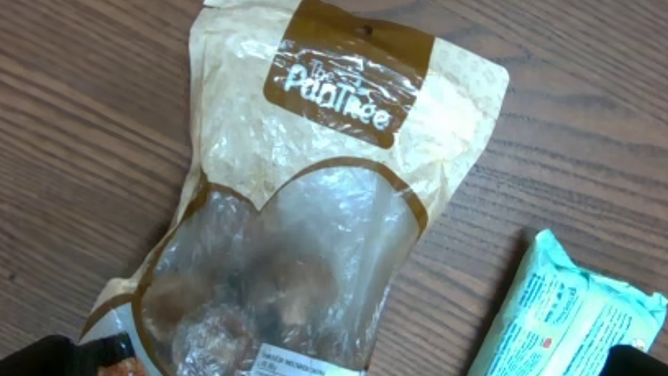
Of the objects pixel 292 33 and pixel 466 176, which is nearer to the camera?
pixel 292 33

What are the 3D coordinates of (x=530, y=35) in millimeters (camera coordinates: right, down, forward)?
(104, -81, 278)

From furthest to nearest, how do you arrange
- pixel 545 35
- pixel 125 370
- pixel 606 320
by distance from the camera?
pixel 545 35
pixel 606 320
pixel 125 370

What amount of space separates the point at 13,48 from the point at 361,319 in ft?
0.705

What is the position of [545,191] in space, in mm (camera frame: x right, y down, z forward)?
(112, 2, 281)

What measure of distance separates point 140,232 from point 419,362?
157mm

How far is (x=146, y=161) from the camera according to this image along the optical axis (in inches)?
10.50

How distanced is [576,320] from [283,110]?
0.173m

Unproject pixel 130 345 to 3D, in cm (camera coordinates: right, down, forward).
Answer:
(-8.9, 6.9, 23.4)

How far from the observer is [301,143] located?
248 millimetres

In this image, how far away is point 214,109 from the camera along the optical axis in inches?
9.39

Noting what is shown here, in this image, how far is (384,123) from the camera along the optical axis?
0.256 metres

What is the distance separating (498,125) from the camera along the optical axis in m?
0.278

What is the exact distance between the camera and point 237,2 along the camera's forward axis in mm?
257

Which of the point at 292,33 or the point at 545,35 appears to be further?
the point at 545,35

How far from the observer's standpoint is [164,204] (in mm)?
268

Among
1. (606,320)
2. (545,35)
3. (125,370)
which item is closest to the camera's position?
(125,370)

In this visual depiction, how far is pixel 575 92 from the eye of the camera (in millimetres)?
280

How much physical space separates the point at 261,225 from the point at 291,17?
0.098 metres

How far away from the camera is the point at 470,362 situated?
0.921ft

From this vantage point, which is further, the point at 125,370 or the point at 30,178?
the point at 30,178

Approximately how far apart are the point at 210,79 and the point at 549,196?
0.598 feet

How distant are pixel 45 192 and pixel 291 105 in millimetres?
131
